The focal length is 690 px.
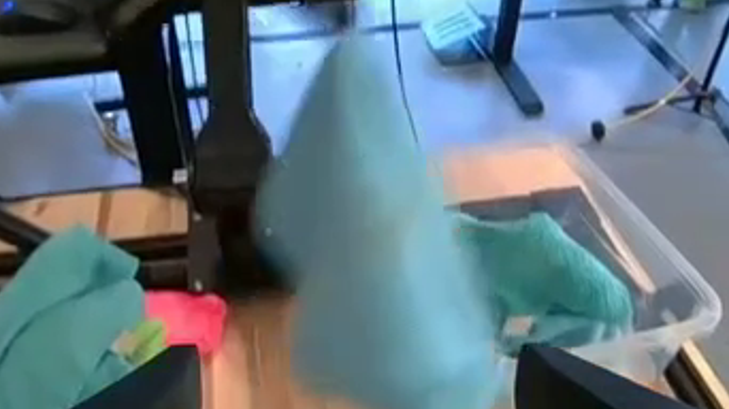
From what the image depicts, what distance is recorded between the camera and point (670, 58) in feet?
9.806

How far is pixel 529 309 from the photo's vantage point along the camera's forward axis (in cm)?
57.3

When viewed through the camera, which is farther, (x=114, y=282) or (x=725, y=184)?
(x=725, y=184)

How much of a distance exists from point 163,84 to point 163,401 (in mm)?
991

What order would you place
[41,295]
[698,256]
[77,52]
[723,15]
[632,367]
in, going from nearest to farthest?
[632,367] < [41,295] < [77,52] < [698,256] < [723,15]

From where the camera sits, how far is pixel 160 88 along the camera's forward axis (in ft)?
3.317

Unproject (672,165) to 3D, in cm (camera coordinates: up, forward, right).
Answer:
(12.8, 243.8, 103.2)

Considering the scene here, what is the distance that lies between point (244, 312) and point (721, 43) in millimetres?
2369

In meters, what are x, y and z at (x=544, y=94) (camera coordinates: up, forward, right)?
(0.418, 2.769, 0.685)

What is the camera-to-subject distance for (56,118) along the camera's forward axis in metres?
2.559

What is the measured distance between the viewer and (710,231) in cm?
217.7

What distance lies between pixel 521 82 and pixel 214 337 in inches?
92.41

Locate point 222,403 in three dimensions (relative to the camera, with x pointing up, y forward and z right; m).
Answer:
(-0.179, 0.601, -0.128)

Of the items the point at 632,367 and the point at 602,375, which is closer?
the point at 602,375

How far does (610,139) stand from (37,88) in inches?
87.39

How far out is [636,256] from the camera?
2.014 feet

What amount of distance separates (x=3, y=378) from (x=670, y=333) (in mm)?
513

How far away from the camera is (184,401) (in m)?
0.087

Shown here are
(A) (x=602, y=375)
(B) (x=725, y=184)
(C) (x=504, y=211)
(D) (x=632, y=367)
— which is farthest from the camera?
(B) (x=725, y=184)

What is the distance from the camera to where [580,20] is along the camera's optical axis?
3272mm

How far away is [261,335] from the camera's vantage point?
66.4cm

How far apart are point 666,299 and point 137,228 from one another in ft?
1.797

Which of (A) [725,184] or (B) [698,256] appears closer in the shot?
(B) [698,256]
